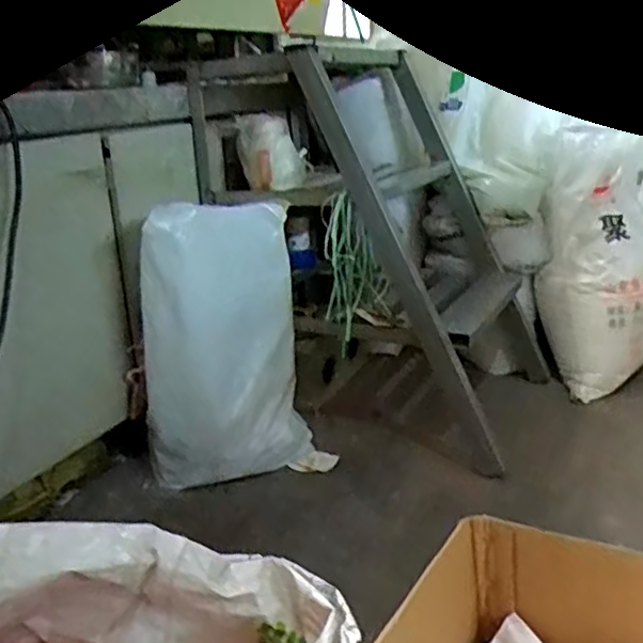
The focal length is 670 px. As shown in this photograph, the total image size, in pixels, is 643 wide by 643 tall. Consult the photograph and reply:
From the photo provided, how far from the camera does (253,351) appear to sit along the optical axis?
1.386m

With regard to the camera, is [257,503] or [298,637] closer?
[298,637]

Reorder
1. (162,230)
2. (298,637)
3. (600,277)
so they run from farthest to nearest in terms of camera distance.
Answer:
(600,277) > (162,230) > (298,637)

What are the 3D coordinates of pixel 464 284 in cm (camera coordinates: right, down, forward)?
(38.0, -9.8, 178.7)

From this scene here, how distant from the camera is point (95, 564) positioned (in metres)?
0.720

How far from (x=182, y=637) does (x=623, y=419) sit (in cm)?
123.7

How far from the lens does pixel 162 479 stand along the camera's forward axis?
140.6 centimetres

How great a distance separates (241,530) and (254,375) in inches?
12.65

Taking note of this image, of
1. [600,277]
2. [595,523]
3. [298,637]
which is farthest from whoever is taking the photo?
[600,277]

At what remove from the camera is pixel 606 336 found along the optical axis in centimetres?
167.9

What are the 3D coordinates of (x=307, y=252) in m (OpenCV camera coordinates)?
(-0.040, -0.192, 1.871)

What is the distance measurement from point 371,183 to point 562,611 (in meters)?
0.854

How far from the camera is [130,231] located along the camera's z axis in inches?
53.90

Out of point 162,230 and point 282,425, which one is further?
point 282,425

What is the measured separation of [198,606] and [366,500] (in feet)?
2.173

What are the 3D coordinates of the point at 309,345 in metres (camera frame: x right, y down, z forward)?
(-0.029, 0.058, 1.608)

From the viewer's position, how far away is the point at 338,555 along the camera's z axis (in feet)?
4.281

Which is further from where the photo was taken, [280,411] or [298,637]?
[280,411]

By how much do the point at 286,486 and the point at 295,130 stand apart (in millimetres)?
1000

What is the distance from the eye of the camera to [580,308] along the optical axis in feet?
5.610

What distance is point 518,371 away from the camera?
181.5 centimetres

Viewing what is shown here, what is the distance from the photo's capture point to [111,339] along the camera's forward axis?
1481 mm

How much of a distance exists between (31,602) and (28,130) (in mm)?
788
